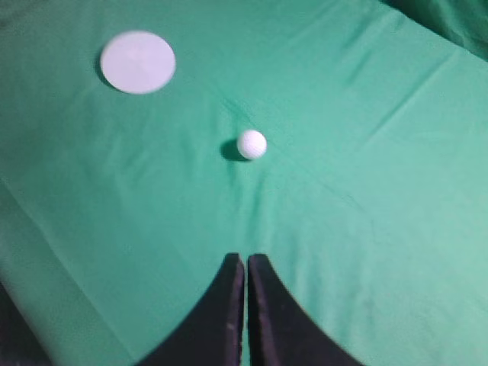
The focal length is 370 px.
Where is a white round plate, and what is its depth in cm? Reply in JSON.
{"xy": [138, 61], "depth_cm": 63.1}
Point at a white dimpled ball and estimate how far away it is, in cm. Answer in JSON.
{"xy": [252, 142], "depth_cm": 51.6}
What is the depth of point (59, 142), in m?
0.566
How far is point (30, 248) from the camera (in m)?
0.485
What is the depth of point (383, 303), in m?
0.444
